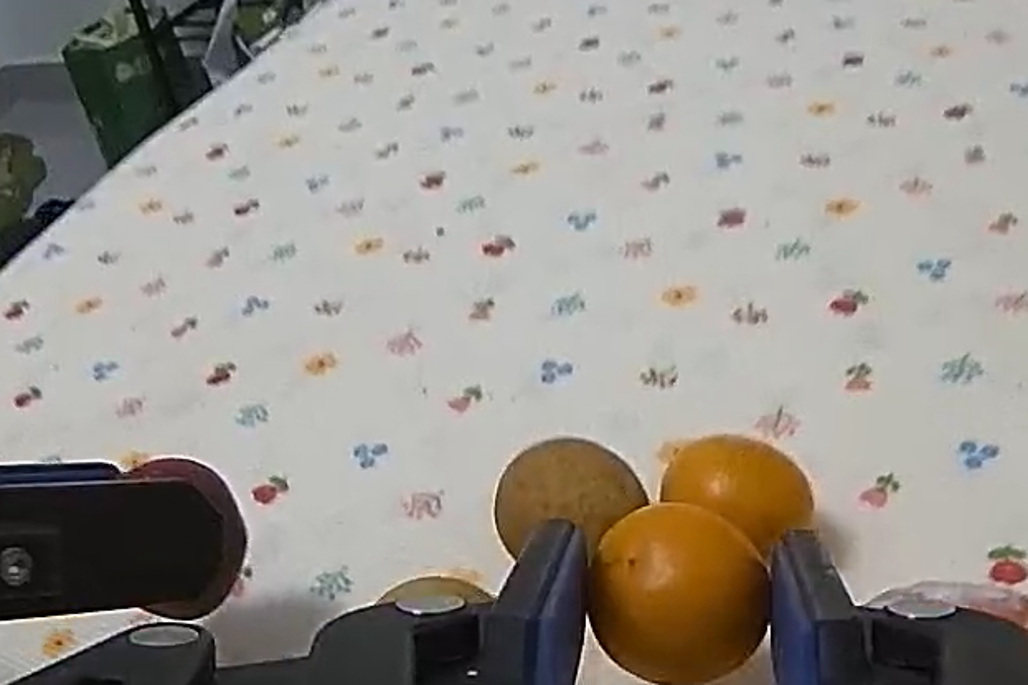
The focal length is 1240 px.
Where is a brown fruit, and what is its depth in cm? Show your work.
Location: (565, 481)
Edge pixels: (496, 498), (646, 491)
Span in pixels = √((646 - 496)² + (498 - 491)²) = 150 px
Actual span ≈ 2.5 cm
Distance from the camera = focal length × actual span / span in pixels = 1240 × 2.5 / 150 = 20.7 cm
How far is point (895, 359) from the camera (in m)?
0.242
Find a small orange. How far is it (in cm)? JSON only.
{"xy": [674, 593], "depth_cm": 13.0}
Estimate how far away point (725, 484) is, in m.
0.193
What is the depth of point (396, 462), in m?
0.239
